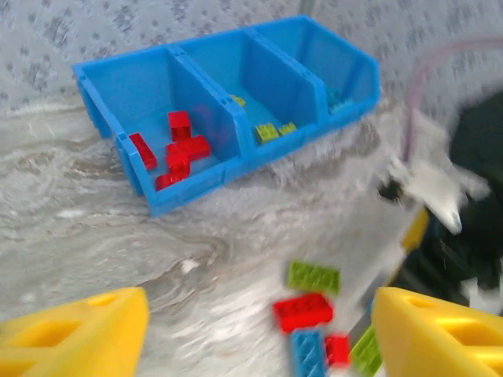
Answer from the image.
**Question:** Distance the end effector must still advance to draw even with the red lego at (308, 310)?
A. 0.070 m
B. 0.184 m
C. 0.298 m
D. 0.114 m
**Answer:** B. 0.184 m

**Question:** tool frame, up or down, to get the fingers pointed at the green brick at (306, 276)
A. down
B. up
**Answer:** A. down

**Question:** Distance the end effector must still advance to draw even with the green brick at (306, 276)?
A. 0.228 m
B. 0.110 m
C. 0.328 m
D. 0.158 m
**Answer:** A. 0.228 m

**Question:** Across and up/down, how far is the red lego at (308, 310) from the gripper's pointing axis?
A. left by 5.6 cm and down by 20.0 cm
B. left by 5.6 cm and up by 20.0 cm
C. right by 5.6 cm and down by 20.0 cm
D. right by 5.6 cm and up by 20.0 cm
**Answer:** C. right by 5.6 cm and down by 20.0 cm

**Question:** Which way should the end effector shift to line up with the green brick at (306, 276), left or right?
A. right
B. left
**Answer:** A. right

